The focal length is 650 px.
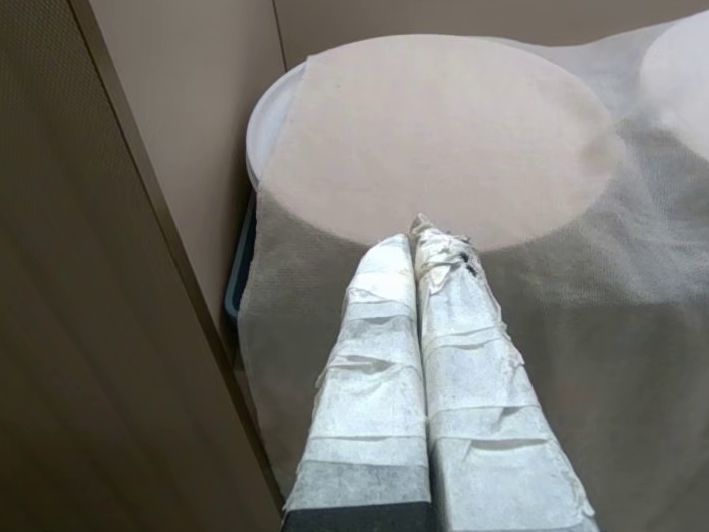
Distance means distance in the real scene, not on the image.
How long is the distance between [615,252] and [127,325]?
0.274 meters

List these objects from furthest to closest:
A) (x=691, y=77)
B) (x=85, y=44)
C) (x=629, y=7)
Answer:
(x=629, y=7) > (x=691, y=77) > (x=85, y=44)

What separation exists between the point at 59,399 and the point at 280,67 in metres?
0.377

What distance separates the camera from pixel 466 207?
0.376 metres

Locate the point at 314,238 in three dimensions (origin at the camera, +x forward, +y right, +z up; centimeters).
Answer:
(36.7, -2.2, 1.6)

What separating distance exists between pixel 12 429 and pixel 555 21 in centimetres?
57.9

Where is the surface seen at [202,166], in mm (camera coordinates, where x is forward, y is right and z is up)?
(356, -83, 54)

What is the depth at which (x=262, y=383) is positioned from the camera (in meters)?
0.401

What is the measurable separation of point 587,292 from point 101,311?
10.39 inches

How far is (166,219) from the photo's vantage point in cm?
30.5

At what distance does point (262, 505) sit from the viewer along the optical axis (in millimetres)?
498

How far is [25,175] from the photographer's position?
28.4 cm

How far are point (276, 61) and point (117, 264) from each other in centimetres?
34.7

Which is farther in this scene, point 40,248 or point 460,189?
point 460,189

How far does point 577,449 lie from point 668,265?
0.146 meters

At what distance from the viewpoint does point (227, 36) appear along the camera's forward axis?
0.432 m

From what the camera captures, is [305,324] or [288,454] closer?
[305,324]

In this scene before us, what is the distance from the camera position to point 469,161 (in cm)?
40.4

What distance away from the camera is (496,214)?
1.218 ft

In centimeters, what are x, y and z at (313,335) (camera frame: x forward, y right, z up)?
(37.8, -2.4, -4.1)

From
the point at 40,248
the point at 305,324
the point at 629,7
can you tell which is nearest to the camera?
the point at 40,248

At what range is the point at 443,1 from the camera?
621 millimetres

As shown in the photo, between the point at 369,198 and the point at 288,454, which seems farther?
the point at 288,454
